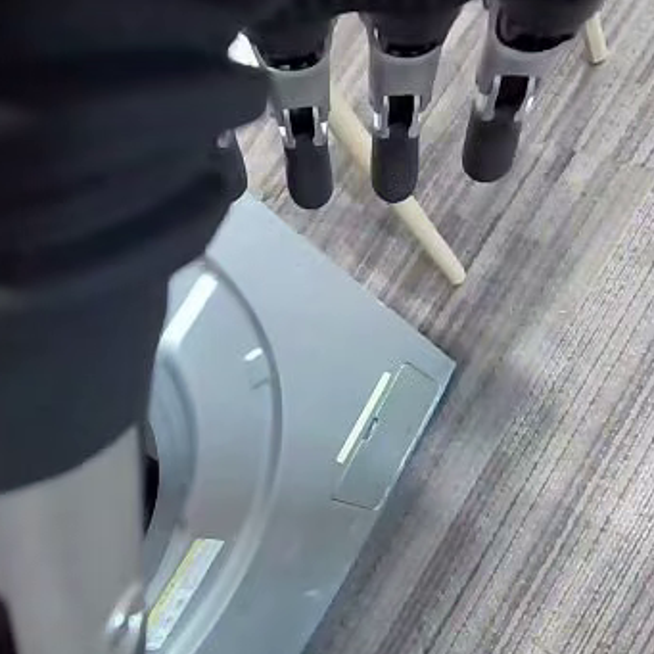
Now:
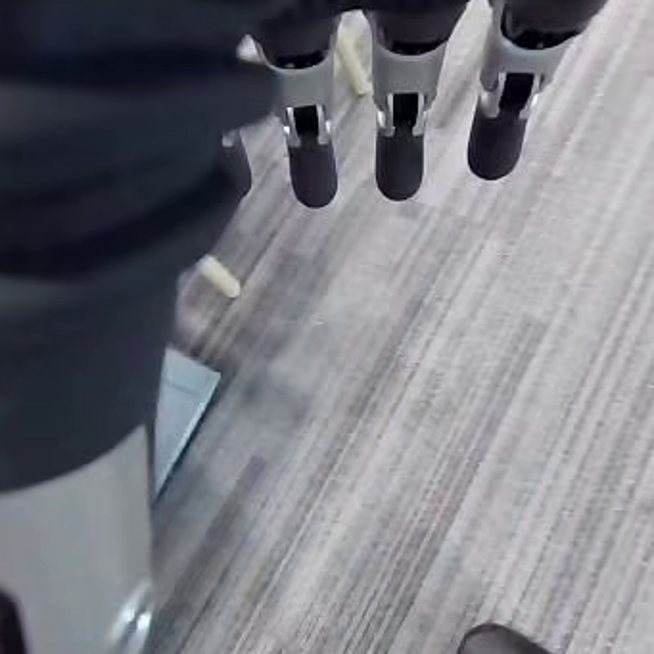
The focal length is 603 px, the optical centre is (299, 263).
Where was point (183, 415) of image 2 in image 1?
[424, 401]
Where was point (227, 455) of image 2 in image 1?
[465, 447]
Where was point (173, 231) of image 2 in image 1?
on the gripper
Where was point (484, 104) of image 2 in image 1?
on the gripper
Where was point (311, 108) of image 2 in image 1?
on the gripper
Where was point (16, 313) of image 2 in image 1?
on the gripper
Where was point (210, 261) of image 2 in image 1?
[438, 243]
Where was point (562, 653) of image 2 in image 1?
out of view
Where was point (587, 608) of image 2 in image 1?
out of view
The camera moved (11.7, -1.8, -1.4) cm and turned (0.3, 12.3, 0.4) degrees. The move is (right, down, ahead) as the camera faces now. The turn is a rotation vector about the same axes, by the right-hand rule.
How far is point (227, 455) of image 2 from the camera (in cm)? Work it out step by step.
Match in image 1: (465, 447)
Lens distortion: small
Corrected for the turn = (465, 447) rotated by (-0.3, -12.3, -0.4) degrees = (333, 443)
Parallax in x = 333 − 227 = 106 px
Pixels from centre = 333 − 299 = 34 px
Depth = (focal length × move right − pixels from centre × move ahead) / parallax = (603 × 11.7 − 34 × (-1.4)) / 106 = (7055.1 − (-47.6)) / 106 = 7102.7 / 106 = 67.0 cm
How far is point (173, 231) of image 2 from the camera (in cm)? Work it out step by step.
Match in image 1: it moves with the camera, so can't triangulate
Depth ≈ 6.7 cm
